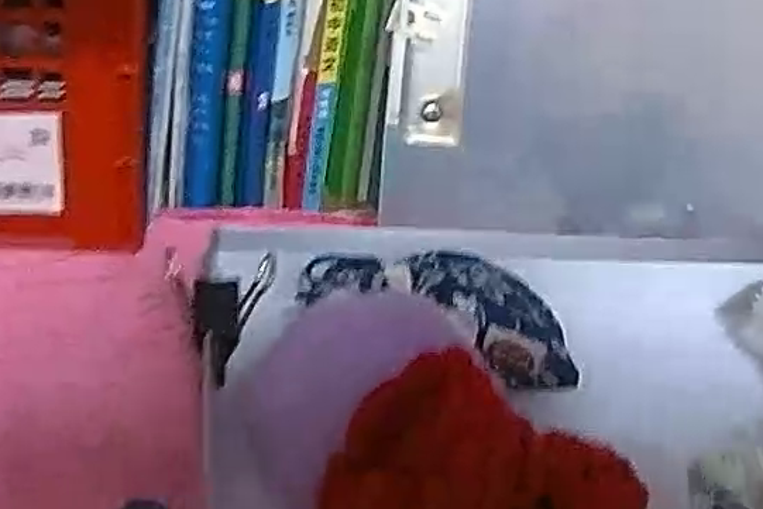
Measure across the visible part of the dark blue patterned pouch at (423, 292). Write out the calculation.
True size ≈ 8.9 cm
Opposite edges: (331, 255), (567, 350)
Apparent size = √((567 − 331)² + (350 − 255)²) = 254 px
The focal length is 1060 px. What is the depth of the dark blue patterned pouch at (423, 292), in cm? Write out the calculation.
Distance = focal length × true size / apparent size = 1060 × 8.9 / 254 = 37.1 cm
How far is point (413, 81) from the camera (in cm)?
41.2
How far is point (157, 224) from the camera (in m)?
0.435
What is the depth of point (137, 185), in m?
0.407
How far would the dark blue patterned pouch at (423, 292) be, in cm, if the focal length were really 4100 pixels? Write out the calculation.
Distance = focal length × true size / apparent size = 4100 × 8.9 / 254 = 143.7 cm
